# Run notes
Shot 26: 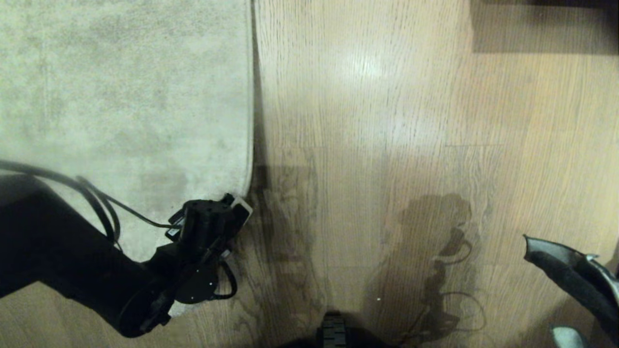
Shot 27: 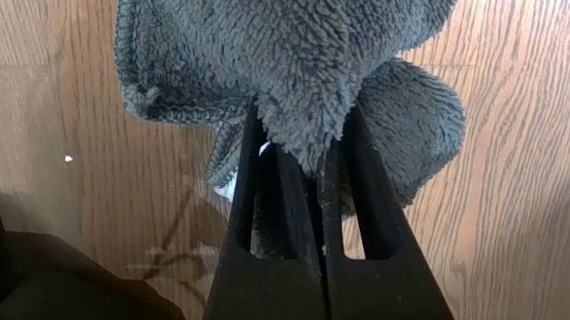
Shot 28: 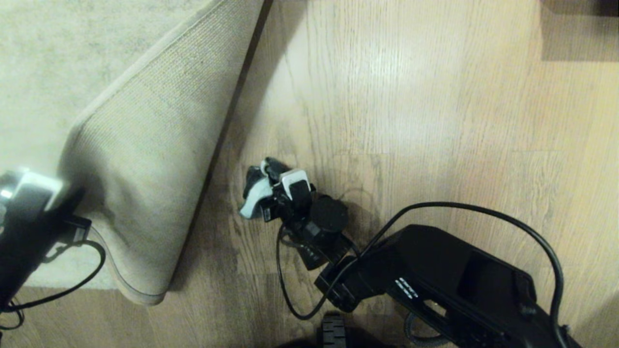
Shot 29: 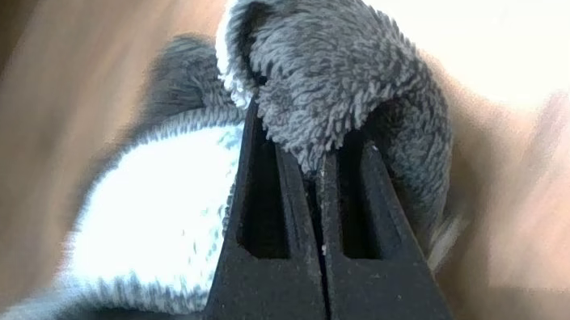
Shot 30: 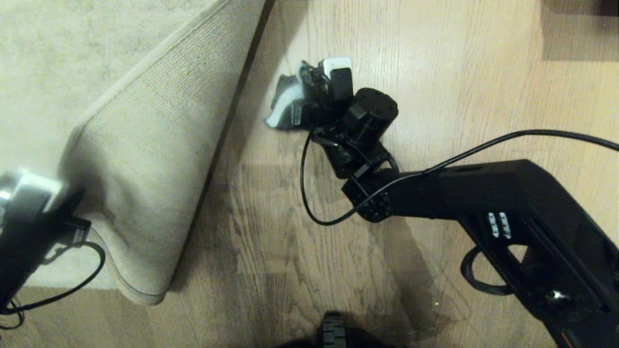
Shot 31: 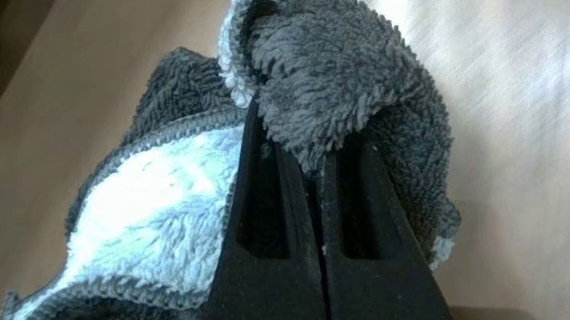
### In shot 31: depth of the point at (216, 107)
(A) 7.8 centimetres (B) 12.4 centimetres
B

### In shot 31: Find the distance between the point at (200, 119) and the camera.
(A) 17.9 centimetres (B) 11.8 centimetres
B

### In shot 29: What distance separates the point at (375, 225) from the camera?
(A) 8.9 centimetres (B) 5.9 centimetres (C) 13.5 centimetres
A

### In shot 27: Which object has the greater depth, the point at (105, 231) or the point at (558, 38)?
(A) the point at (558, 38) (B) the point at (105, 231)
B

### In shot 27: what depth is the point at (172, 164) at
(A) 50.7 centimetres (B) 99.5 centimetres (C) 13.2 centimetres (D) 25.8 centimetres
A

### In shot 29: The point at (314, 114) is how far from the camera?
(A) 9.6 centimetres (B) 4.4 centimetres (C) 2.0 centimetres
A

